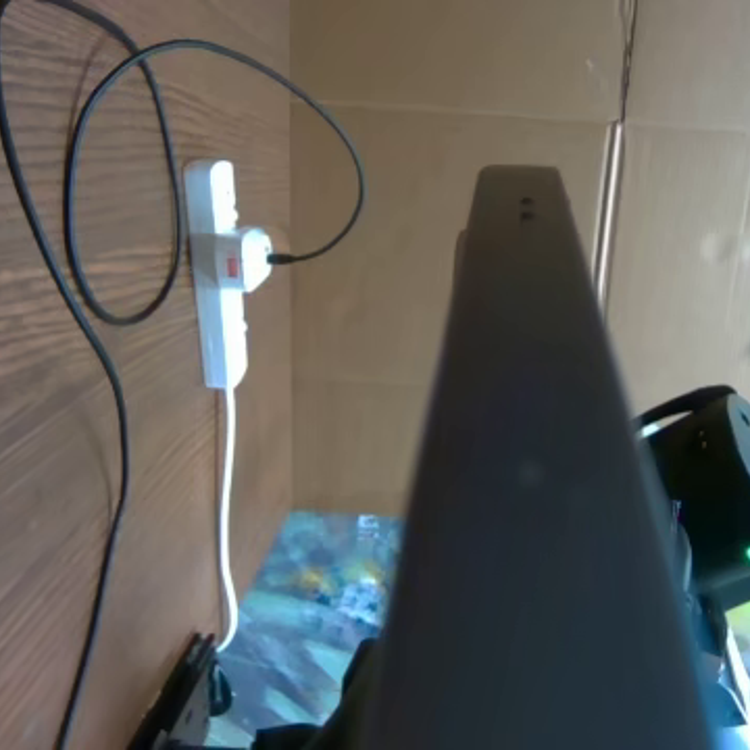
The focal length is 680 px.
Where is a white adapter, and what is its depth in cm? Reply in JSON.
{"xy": [232, 251], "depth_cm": 57.3}
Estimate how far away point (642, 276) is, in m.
0.97
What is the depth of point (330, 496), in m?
1.06
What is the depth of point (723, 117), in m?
0.91
